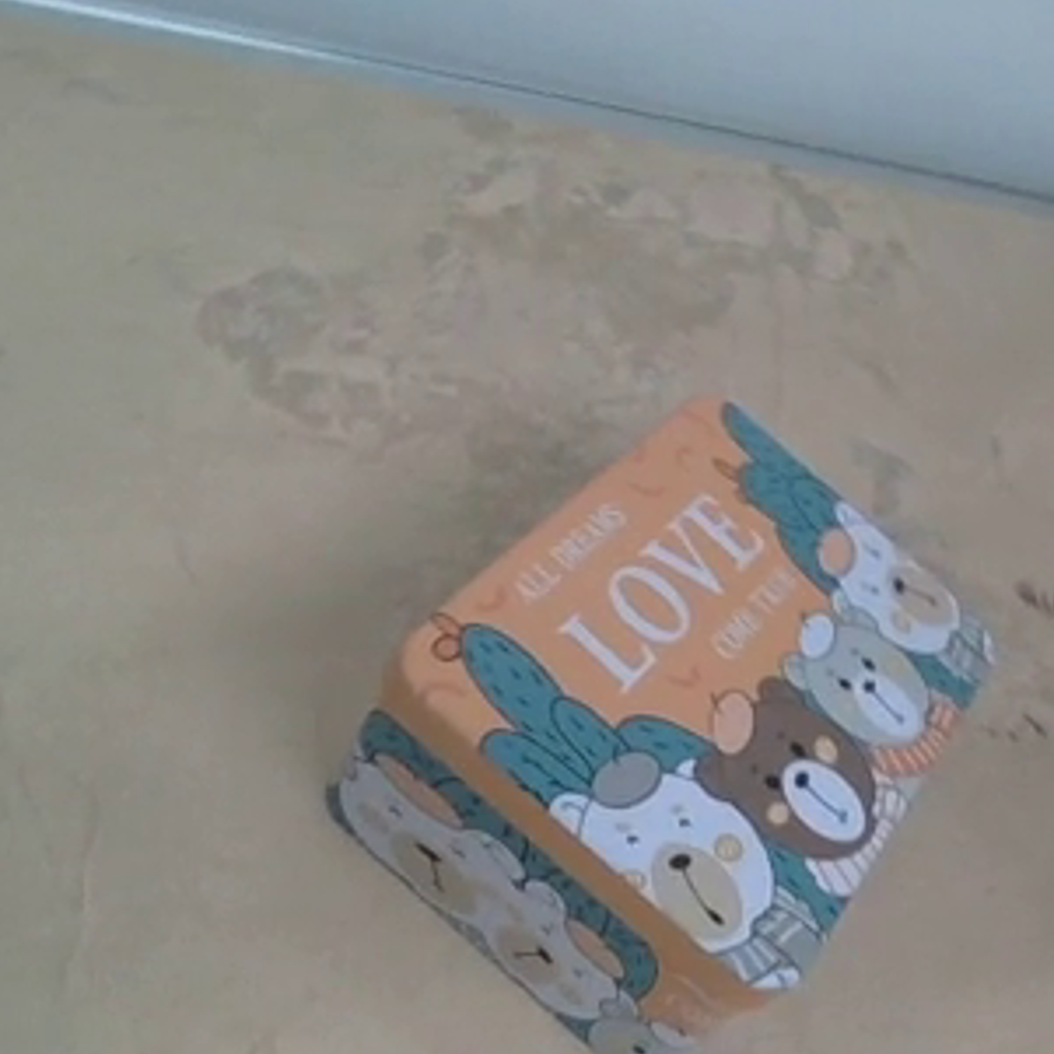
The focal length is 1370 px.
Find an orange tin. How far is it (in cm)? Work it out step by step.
Pixel: (646, 737)
Edge pixels: (485, 568), (853, 891)
Span in the image = √((853 − 485)² + (891 − 568)²) = 490 px
True span ≈ 12.9 cm
Depth = focal length × true span ÷ span in the image = 1370 × 12.9 ÷ 490 = 36.1 cm
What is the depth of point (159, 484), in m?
0.42
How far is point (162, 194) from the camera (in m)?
0.48
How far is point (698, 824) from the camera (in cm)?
34.7
